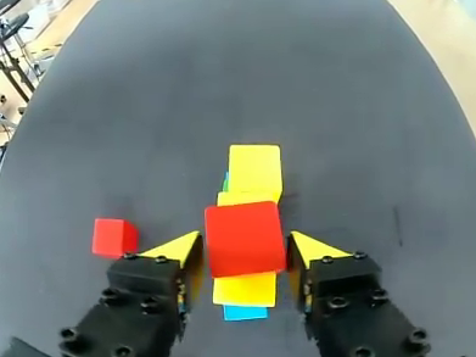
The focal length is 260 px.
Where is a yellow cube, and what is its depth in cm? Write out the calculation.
Pixel: (255, 163)
Edges: (229, 174), (281, 174)
Size in pixels = 281 − 229 = 52 px
Actual size ≈ 3.2 cm
Distance from the camera = focal length × actual size / size in pixels = 260 × 3.2 / 52 = 16.0 cm
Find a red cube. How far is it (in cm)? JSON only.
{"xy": [244, 236], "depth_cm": 10.2}
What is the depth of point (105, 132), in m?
0.262
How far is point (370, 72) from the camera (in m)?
0.321
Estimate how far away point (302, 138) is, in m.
0.262
